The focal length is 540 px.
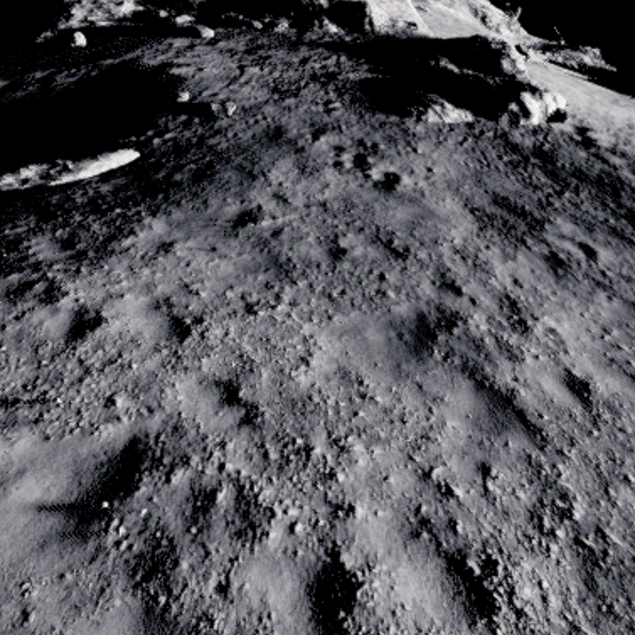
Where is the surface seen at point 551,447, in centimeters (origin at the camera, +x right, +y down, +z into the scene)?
(237, 129, 553)

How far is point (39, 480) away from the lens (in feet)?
14.2

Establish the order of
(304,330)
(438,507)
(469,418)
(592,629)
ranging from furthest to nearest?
(304,330) → (469,418) → (438,507) → (592,629)

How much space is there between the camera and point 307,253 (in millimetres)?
8723

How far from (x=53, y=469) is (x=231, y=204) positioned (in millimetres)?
6554

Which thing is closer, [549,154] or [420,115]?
[549,154]

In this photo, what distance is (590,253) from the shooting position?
10328mm

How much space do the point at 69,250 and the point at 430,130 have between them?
39.6 feet

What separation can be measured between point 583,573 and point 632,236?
918 cm

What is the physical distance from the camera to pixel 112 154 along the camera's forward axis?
37.9ft

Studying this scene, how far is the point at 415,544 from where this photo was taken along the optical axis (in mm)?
4316

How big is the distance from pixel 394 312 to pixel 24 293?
4756mm

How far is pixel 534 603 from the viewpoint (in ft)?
13.4

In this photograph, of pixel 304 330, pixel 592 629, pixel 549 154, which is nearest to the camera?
pixel 592 629

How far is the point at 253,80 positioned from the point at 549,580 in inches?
718

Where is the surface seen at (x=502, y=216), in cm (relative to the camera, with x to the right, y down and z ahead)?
(394, -219, 1138)

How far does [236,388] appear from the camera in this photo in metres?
5.65

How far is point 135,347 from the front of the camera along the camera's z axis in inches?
237

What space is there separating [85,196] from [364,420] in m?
7.29

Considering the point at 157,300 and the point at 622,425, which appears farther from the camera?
the point at 157,300

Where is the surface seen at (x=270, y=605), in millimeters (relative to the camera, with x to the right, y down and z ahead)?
(-320, 1932, 3743)

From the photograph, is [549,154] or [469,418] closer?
[469,418]

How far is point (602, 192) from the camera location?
1366 cm
